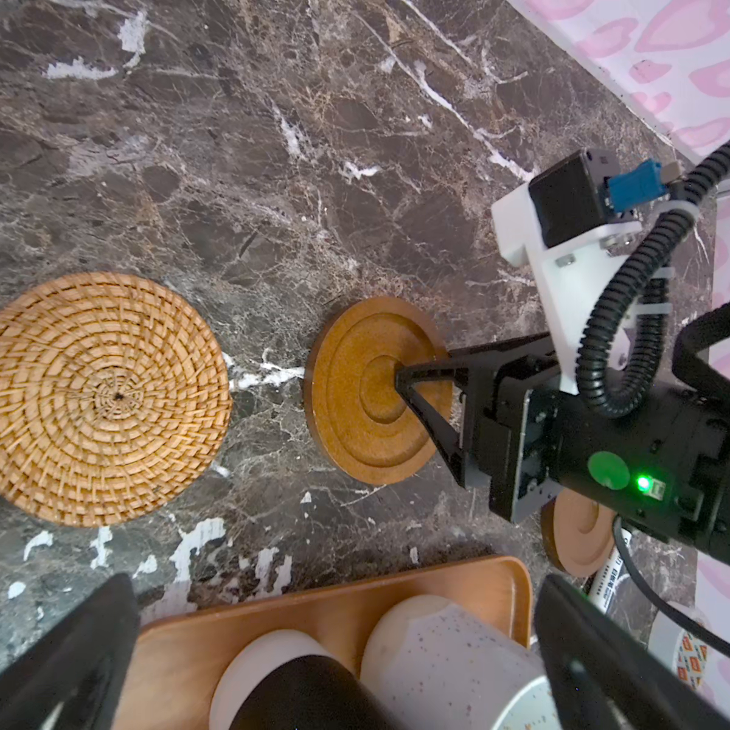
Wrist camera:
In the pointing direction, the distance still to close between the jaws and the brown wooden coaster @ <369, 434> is 143 millimetres.
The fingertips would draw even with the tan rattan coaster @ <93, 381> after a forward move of 96 millimetres.
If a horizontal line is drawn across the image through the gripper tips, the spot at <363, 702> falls below it.
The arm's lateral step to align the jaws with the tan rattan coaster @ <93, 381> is 106 millimetres to the left.
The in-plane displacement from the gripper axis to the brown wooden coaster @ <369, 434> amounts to 22 millimetres to the right and 61 millimetres down.
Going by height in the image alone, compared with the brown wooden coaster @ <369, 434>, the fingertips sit lower.
